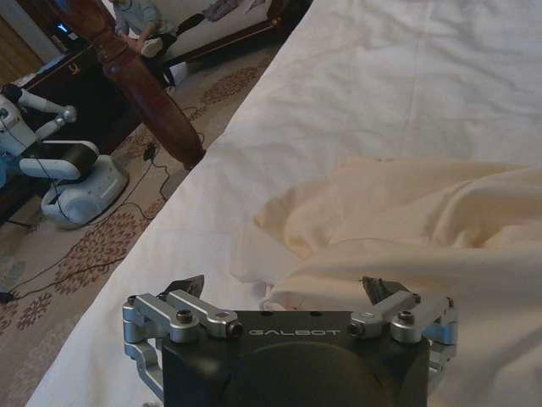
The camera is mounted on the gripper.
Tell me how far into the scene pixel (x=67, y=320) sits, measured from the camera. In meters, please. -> 1.564
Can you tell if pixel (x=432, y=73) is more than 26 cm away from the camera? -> Yes.
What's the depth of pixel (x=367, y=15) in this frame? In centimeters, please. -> 82.1
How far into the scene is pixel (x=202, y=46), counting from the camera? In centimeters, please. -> 315.6
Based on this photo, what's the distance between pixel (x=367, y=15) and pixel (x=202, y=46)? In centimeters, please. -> 270.4
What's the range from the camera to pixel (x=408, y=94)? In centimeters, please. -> 51.6
